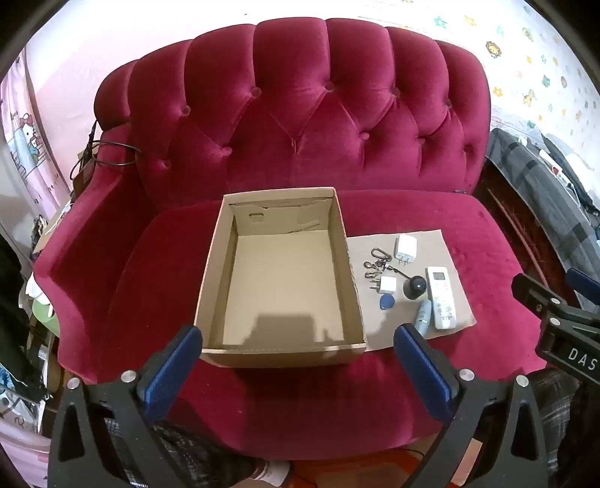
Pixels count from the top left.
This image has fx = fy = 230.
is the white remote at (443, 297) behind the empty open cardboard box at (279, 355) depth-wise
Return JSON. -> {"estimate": true}
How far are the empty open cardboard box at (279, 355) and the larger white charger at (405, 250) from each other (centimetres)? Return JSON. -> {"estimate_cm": 32.5}
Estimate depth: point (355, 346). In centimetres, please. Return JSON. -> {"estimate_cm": 25.0}
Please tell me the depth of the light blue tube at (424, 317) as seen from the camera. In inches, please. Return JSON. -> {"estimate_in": 13.7}
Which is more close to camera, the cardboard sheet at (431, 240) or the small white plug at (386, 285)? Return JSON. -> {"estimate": "small white plug"}
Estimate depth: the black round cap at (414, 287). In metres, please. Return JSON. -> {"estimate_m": 0.377}
